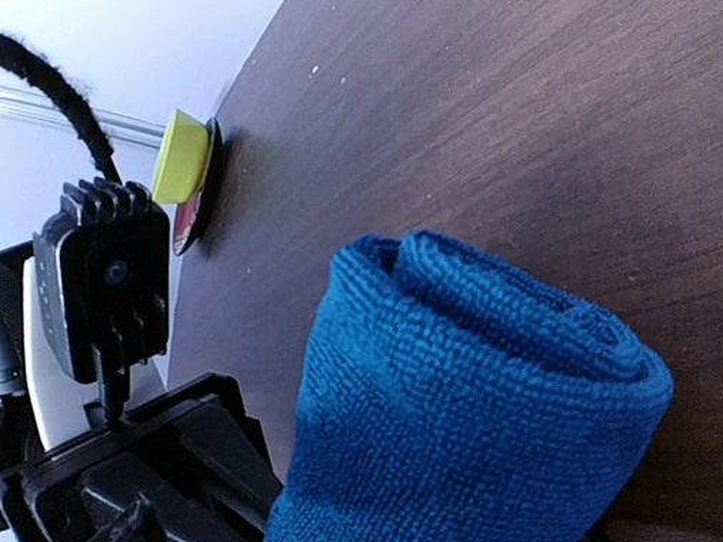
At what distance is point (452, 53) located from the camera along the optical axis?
0.555ft

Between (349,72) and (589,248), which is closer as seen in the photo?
(589,248)

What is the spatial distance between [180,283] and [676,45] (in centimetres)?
56.1

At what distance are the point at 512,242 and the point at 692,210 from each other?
0.173 feet

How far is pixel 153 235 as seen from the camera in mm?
124

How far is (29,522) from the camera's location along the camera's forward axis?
0.356 feet

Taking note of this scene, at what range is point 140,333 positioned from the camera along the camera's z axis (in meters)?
0.13

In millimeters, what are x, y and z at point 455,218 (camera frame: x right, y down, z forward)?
(30, -17, 152)

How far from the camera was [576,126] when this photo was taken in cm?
11.5

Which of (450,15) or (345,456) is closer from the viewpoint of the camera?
(345,456)

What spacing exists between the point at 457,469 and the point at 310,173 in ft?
0.73

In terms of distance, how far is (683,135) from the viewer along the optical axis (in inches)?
3.44

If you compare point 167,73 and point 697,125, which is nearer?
point 697,125

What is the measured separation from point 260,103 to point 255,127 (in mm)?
23

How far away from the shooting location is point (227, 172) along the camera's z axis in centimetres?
45.7

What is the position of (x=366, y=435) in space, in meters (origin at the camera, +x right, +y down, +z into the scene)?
(0.001, 0.025, 0.070)

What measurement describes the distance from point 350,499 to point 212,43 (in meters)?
0.54

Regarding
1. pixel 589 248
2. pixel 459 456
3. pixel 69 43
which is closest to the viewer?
pixel 459 456

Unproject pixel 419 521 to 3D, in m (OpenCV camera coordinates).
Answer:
(0.009, 0.036, 0.064)

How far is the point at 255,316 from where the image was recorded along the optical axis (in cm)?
29.5

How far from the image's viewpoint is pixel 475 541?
0.199 feet

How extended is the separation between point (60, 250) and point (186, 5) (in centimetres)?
44.7

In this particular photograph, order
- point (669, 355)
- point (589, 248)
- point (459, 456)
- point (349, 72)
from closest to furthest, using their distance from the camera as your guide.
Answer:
point (459, 456), point (669, 355), point (589, 248), point (349, 72)
